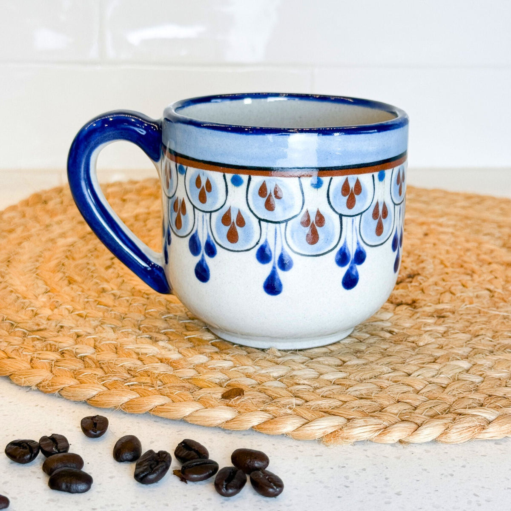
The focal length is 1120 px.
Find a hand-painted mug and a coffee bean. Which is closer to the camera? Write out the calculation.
Hand-painted mug: at (262, 211), depth: about 37.7 cm
Coffee bean: at (70, 480), depth: about 32.9 cm
Comparison: 32.9 < 37.7
Closer: coffee bean
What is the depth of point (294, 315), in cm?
39.0
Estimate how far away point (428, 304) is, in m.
0.46
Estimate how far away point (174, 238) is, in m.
0.40
